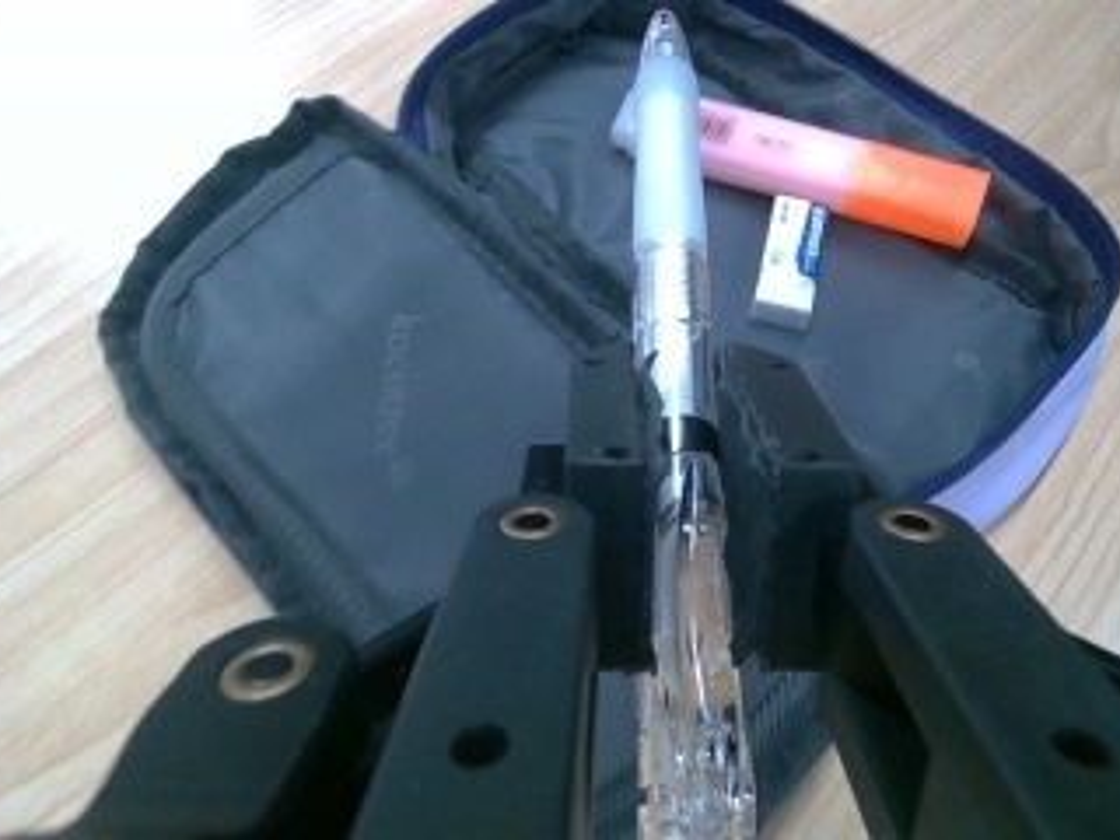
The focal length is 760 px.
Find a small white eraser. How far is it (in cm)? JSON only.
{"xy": [782, 306], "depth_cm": 22.6}
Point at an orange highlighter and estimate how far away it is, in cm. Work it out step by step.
Location: (894, 187)
Endpoints: (828, 204), (846, 136)
Span in the image = sqrt((846 - 828)^2 + (204 - 136)^2) = 70 px
True span ≈ 2.2 cm
Depth = focal length * true span / span in the image = 760 * 2.2 / 70 = 23.9 cm
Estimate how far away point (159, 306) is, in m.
0.21
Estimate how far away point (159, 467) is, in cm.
20.9
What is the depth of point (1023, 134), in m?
0.28
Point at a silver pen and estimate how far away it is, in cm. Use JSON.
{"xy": [694, 736], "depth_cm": 8.3}
